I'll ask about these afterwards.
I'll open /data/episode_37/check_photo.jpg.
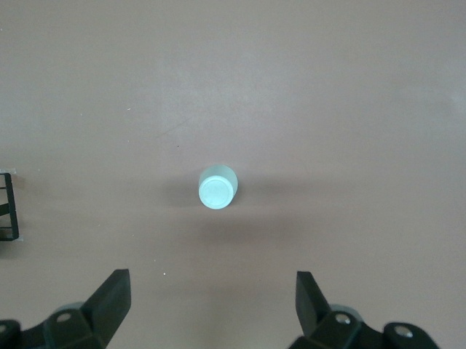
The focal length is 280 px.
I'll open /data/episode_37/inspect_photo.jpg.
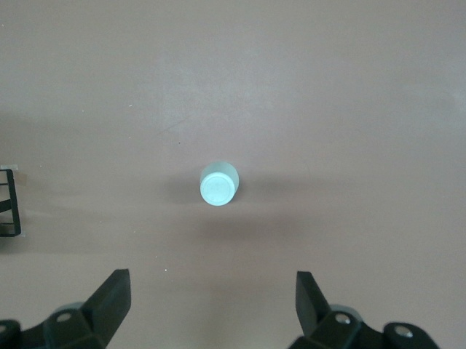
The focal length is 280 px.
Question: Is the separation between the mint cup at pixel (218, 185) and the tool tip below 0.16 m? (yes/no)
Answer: no

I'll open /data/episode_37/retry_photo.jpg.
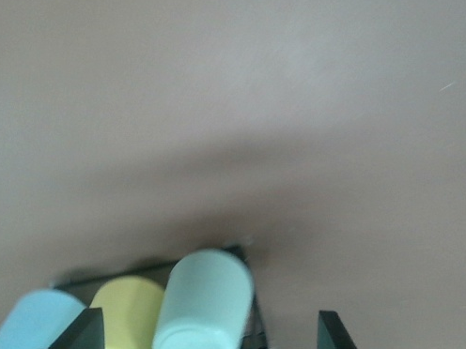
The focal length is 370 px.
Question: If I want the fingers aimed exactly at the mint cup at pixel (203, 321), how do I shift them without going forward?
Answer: left: 0.013 m, down: 0.045 m

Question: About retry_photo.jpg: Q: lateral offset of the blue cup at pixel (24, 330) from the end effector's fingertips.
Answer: left: 0.163 m

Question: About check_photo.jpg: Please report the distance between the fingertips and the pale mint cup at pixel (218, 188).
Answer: 0.292 m

